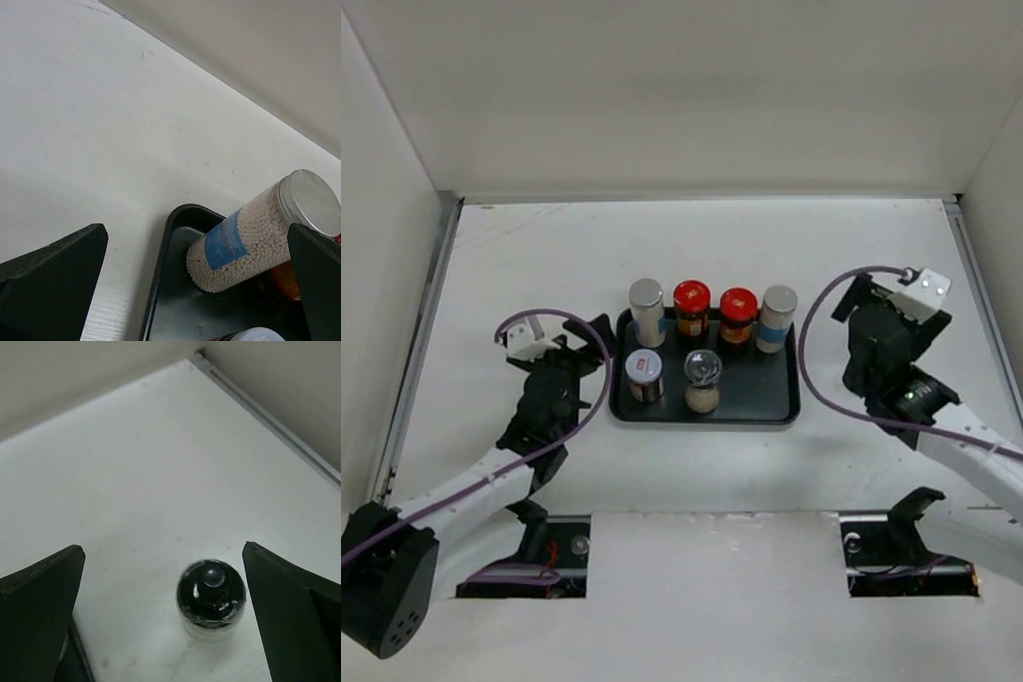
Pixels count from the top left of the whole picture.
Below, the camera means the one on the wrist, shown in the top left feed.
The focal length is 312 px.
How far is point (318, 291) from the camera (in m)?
0.110
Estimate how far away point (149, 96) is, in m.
0.420
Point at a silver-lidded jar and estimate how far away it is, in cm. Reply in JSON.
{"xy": [266, 220], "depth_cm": 23.5}
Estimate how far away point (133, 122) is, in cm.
37.8
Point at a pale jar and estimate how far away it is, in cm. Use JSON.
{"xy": [252, 236], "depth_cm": 24.8}
